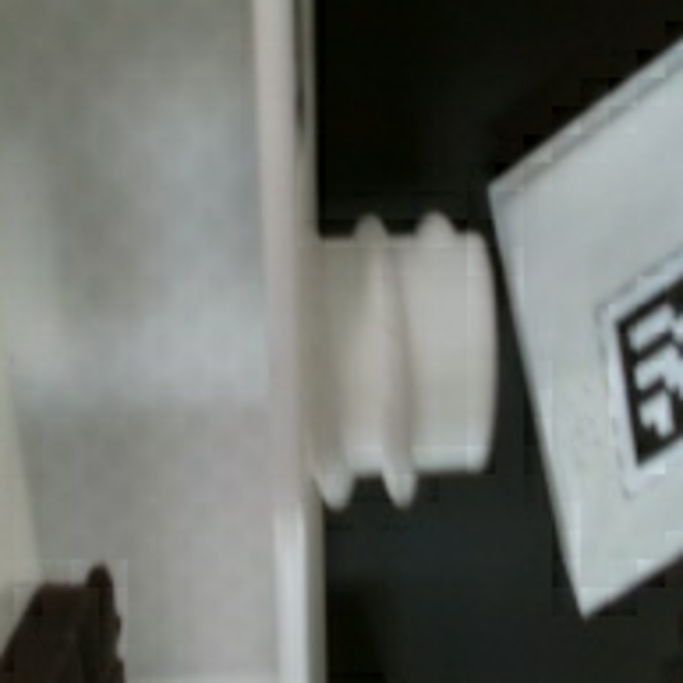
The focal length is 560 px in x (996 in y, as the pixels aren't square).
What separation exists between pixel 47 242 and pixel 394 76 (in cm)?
6.7

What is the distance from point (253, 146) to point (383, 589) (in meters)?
0.065

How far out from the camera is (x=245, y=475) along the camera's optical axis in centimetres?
12.0

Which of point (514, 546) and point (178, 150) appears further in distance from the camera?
point (514, 546)

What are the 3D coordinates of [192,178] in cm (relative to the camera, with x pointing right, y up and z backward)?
(-2.8, 1.7, -10.5)

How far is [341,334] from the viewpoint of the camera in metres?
0.074

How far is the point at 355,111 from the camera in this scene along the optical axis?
4.11 inches

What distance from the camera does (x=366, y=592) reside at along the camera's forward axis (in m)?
0.131

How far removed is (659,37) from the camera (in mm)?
101

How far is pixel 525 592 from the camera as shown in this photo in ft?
0.430

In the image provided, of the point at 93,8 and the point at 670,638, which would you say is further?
the point at 670,638

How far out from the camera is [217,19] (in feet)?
0.322

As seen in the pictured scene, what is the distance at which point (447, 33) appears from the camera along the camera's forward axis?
0.101 metres

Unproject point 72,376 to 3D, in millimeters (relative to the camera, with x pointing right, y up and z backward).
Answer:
(-53, -4, -113)

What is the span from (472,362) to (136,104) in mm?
65

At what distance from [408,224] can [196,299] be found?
0.042 m

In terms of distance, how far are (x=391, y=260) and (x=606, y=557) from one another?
67mm

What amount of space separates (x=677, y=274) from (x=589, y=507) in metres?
0.030

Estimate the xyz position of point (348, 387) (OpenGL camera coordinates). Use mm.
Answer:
(1, -3, -74)

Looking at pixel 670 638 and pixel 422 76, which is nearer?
pixel 422 76

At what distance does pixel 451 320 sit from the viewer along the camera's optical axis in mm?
76
